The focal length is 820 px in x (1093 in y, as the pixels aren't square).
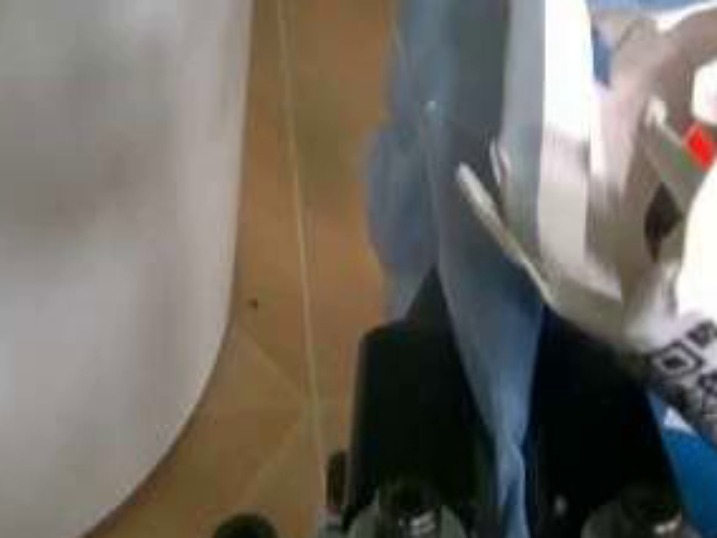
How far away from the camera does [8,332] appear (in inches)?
11.78

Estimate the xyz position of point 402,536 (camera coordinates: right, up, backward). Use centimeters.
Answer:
(0.5, -2.1, -8.6)

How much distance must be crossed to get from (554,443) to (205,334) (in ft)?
1.215

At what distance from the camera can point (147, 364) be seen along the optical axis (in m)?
0.392

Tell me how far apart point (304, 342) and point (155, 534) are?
13.0 cm

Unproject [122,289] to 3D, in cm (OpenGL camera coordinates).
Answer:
(-9.4, -0.6, -33.5)

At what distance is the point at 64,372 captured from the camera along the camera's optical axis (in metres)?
0.338

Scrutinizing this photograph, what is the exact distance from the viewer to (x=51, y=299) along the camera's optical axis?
0.303 meters

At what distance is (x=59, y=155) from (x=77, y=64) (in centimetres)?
2.7

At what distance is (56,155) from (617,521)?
216mm

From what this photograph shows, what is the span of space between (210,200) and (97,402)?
84mm

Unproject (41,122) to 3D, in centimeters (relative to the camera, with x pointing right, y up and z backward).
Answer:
(-9.2, 3.2, -24.7)

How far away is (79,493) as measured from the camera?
41.1 cm

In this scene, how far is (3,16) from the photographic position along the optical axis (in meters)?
0.215

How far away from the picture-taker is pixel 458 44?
109mm

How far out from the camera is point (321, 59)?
64.6 cm

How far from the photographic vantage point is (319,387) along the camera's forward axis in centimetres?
51.4
